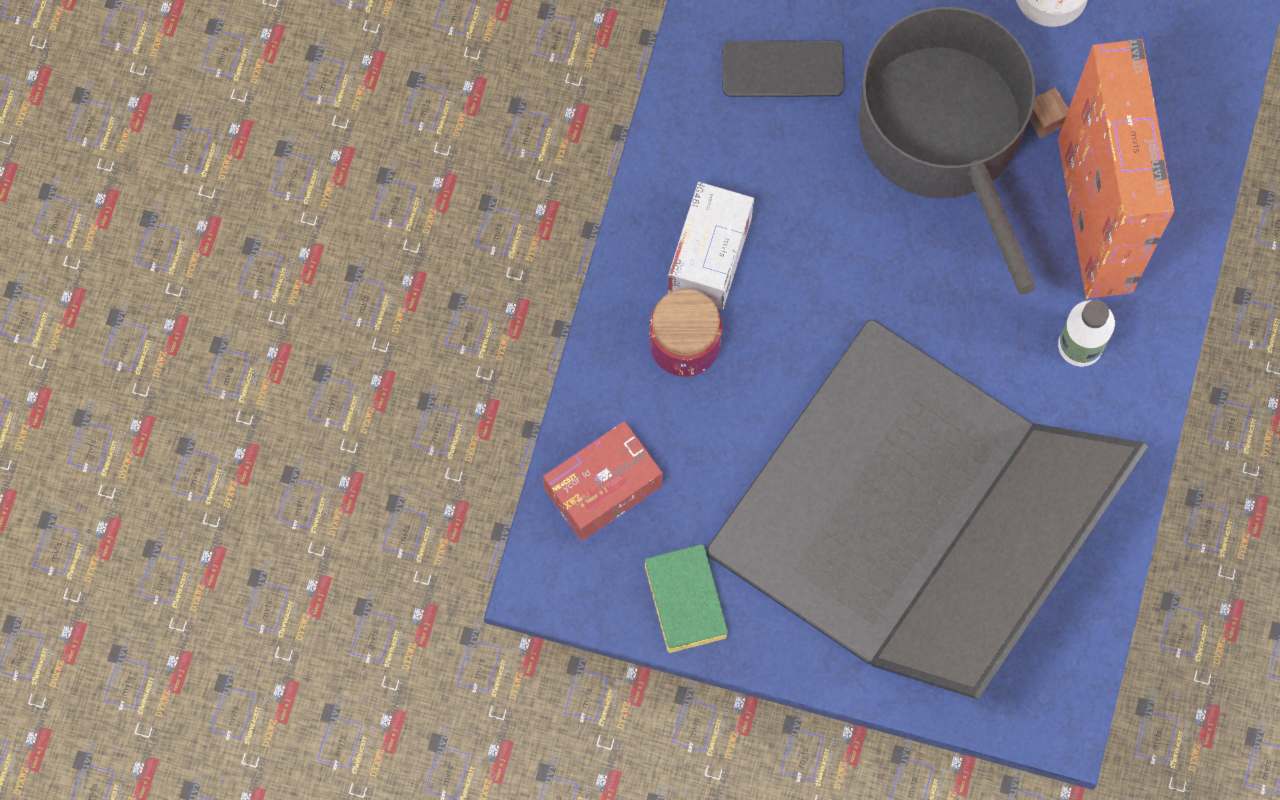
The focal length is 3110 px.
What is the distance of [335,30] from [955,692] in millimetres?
1572

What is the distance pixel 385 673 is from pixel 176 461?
1.369ft

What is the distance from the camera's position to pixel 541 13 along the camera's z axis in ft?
14.64

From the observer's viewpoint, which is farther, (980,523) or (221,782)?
(221,782)

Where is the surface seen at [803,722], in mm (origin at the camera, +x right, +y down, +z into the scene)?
(220, 434, 4188)

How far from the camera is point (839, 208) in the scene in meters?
3.69

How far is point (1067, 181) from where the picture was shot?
3.68m

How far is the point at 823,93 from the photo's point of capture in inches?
146.35

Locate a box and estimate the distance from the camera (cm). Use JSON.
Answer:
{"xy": [603, 481], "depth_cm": 353.1}

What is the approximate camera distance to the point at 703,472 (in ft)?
11.81

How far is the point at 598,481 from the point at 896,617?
0.37m

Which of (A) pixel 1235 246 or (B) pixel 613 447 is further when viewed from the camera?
(A) pixel 1235 246

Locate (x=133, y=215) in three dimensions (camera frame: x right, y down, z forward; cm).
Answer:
(-71.3, -26.0, 438.1)

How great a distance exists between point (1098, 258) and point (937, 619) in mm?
453

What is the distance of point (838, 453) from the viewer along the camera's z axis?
3594 millimetres

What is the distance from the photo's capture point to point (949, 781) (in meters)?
4.17

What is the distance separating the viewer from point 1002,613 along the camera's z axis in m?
3.40
